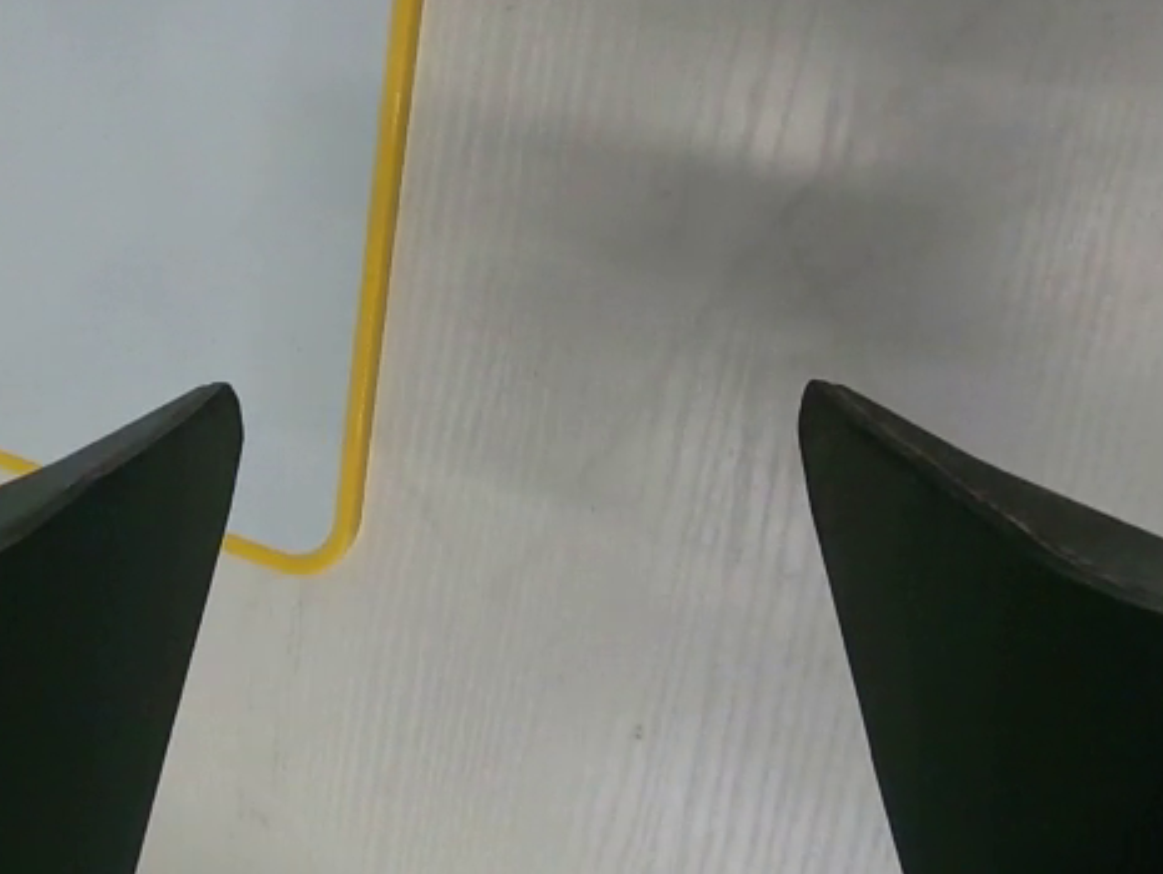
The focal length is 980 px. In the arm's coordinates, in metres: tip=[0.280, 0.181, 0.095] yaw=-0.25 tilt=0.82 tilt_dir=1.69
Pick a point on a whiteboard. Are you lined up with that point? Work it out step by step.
Whiteboard: at (68, 21)
Where the gripper would land if lowered vertically: (656, 322)
Offset right in the image ≈ -0.174 m
Offset up in the image ≈ 0.079 m
Image right, in the arm's axes = (cos(yaw), sin(yaw)) = (cos(-0.25), sin(-0.25)) = (0.969, -0.247)
Image up, in the arm's axes = (-sin(yaw), cos(yaw)) = (0.247, 0.969)
Move = offset right × image right + offset up × image up = -0.174 × (0.969, -0.247) + 0.079 × (0.247, 0.969) = (-0.149, 0.120) m
New position = tip + move = (0.280, 0.181) + (-0.149, 0.120) = (0.131, 0.301) m
Length of the move = √((-0.149)² + 0.120²) = 0.191 m
Lined up (within 0.02 m)? 0.191 ≥ 0.02, so no
